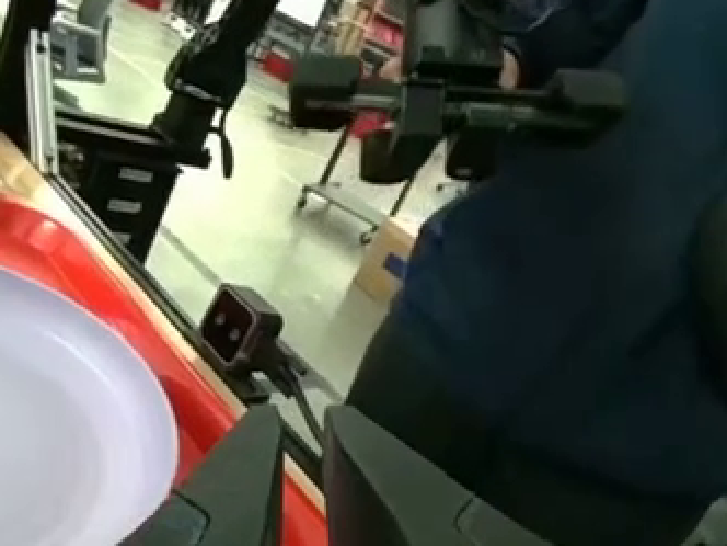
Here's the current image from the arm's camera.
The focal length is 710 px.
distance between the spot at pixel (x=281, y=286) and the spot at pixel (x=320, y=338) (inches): 14.7
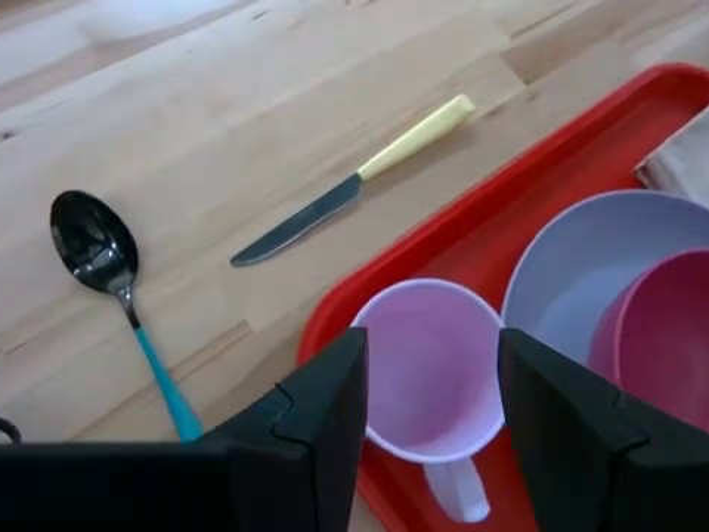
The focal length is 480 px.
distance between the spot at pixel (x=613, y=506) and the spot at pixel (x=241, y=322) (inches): 11.1
